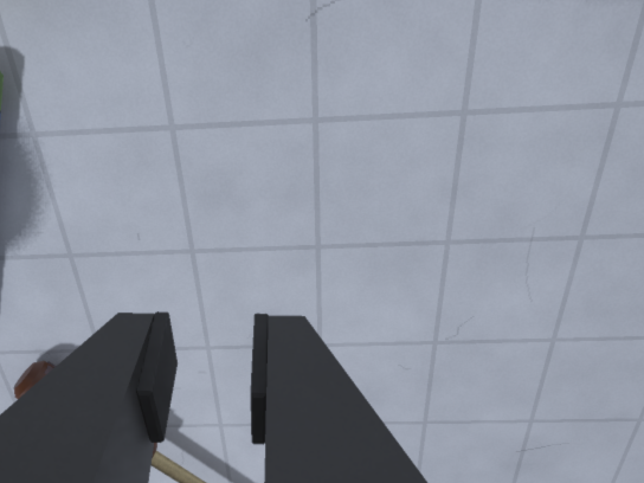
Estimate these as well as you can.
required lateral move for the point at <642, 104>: right
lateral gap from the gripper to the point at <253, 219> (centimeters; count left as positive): -0.2
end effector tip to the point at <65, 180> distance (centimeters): 12.9
